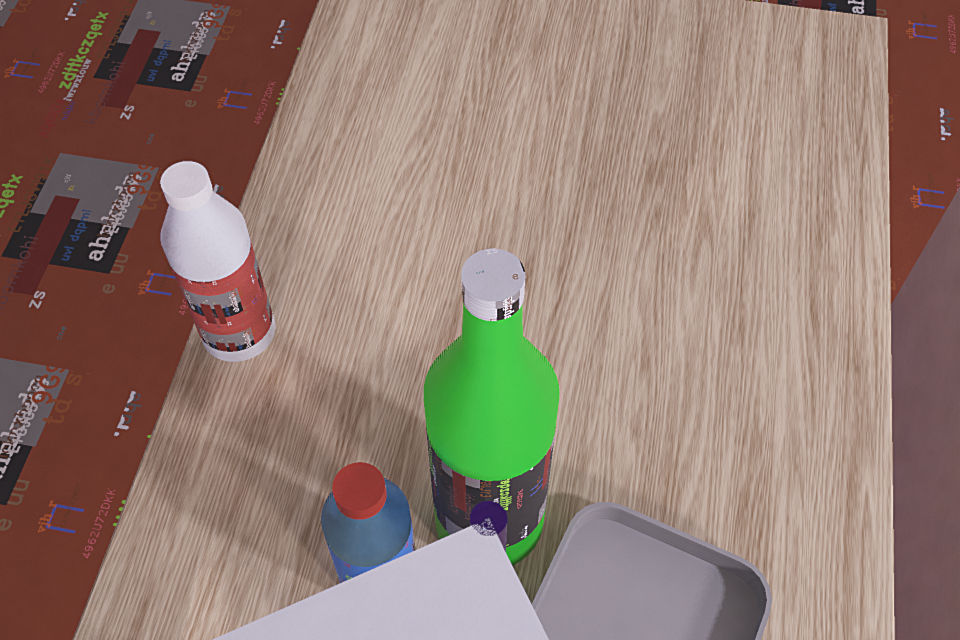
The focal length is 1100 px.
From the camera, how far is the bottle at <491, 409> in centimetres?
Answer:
57 cm from the camera.
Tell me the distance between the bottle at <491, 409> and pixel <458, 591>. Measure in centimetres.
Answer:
Roughly 35 cm.
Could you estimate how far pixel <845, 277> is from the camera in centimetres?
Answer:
88 cm.
